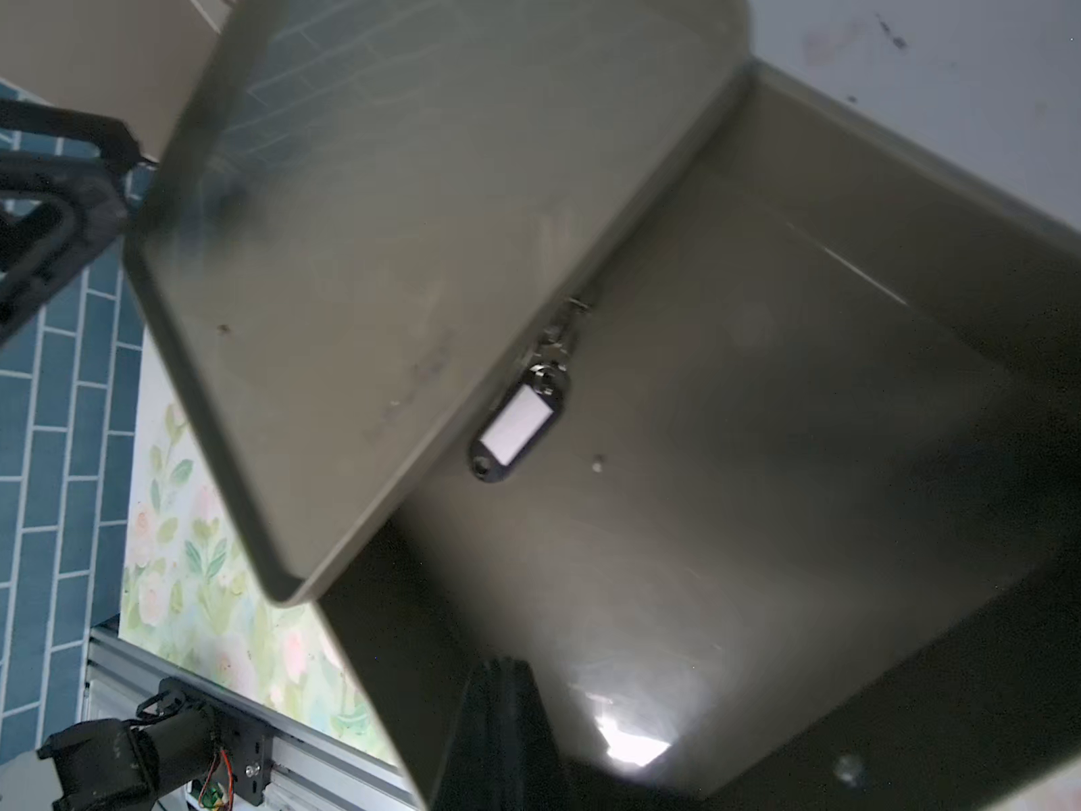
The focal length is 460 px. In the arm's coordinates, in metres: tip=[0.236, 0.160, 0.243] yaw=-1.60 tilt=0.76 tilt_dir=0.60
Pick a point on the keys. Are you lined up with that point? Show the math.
Keys: at (513, 428)
Going straight down, the gripper lands at: (609, 594)
Error right in the image ≈ -0.030 m
Error up in the image ≈ 0.058 m
Image right, in the arm's axes = (cos(yaw), sin(yaw)) = (cos(-1.60), sin(-1.60)) = (-0.029, -1.000)
Image up, in the arm's axes = (-sin(yaw), cos(yaw)) = (1.000, -0.029)
Move = error right · image right + error up · image up = -0.030 · (-0.029, -1.000) + 0.058 · (1.000, -0.029) = (0.059, 0.028) m
New position = tip + move = (0.236, 0.160) + (0.059, 0.028) = (0.295, 0.188) m
Distance to move = √(0.059² + 0.028²) = 0.065 m
Lined up (within 0.02 m)? 0.065 ≥ 0.02, so no
